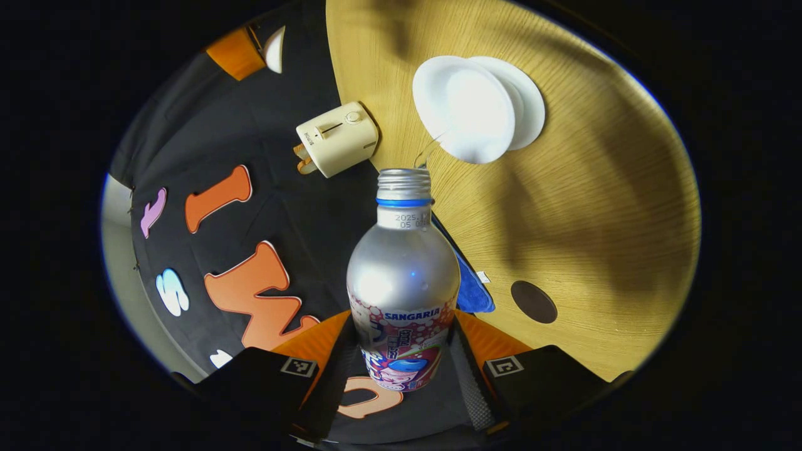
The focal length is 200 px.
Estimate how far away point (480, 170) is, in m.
0.208
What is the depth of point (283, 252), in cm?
49.0
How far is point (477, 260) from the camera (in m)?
0.348
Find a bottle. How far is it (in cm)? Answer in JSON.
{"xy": [402, 276], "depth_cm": 8.1}
